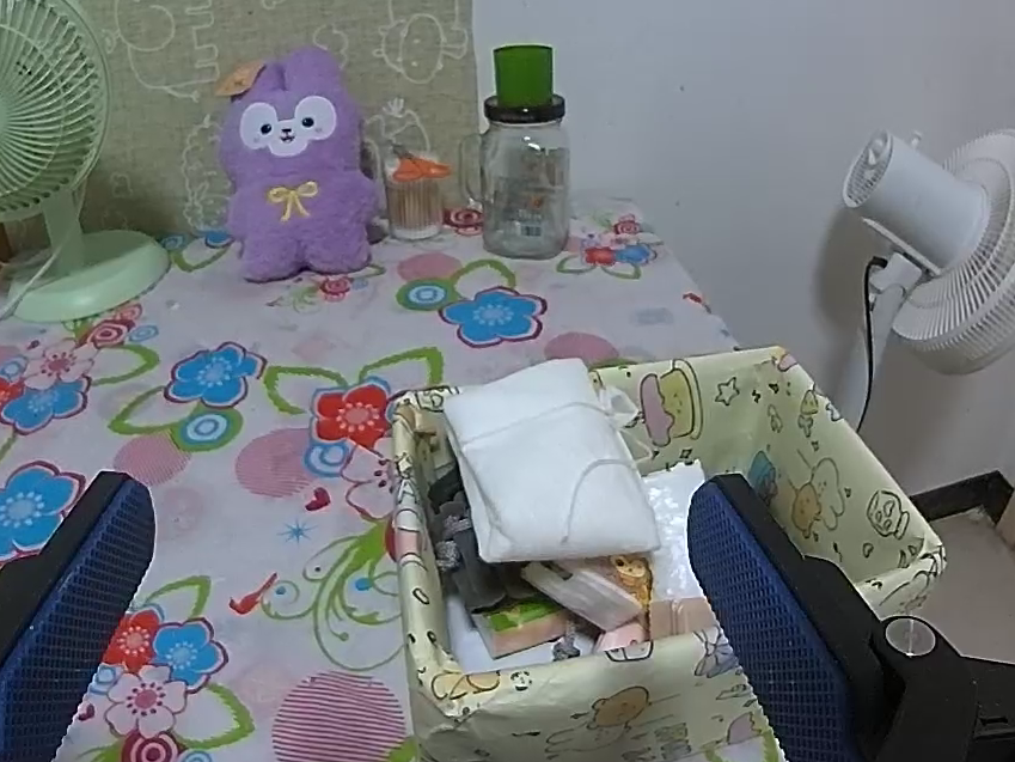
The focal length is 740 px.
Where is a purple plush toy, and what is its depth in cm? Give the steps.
Pixel: (288, 145)
Edges: (226, 170), (358, 156)
Size in pixels = sqrt((358 - 226)**2 + (170 - 156)**2) = 133 px
Actual size ~ 12.4 cm
Distance from the camera = focal length * actual size / size in pixels = 740 * 12.4 / 133 = 69.0 cm
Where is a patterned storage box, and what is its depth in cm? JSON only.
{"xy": [587, 717], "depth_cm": 19.5}
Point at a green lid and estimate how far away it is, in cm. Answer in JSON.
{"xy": [520, 68], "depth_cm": 60.1}
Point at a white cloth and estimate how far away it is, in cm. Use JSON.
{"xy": [554, 485], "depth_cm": 25.5}
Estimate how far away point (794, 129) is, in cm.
77.1
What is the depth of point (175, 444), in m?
0.46
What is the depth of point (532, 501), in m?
0.25
